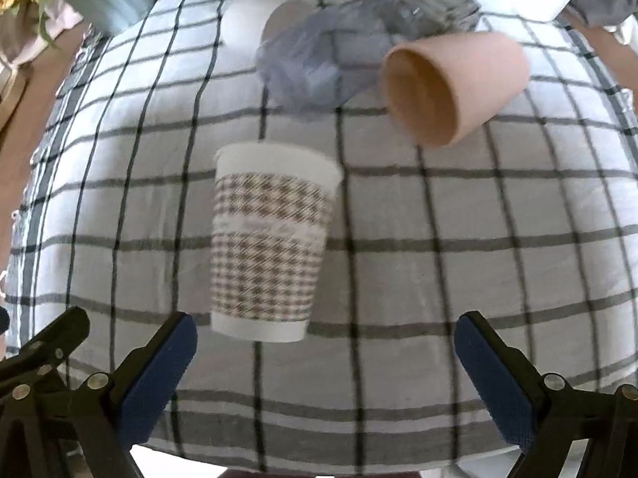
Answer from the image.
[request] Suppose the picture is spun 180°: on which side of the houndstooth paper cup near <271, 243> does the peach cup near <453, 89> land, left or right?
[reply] Left
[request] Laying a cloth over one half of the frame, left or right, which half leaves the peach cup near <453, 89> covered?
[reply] Right
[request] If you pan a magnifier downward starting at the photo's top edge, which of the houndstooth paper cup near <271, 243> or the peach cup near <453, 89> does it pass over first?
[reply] The peach cup
